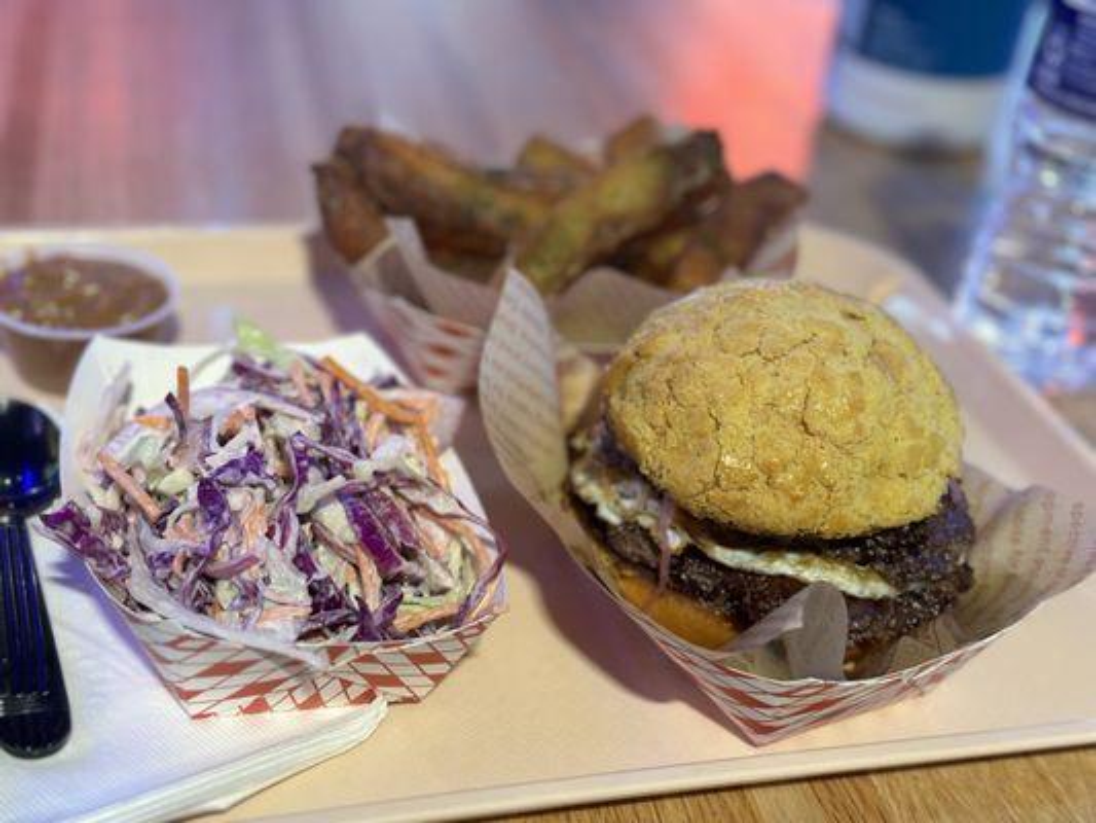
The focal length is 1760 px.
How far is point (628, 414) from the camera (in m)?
0.494
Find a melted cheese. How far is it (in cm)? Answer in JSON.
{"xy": [724, 556], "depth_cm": 48.3}
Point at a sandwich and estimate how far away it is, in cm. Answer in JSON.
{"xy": [774, 468], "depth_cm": 47.1}
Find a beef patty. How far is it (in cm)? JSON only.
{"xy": [877, 550], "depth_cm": 48.3}
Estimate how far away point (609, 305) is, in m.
0.590
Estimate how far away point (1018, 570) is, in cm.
50.4
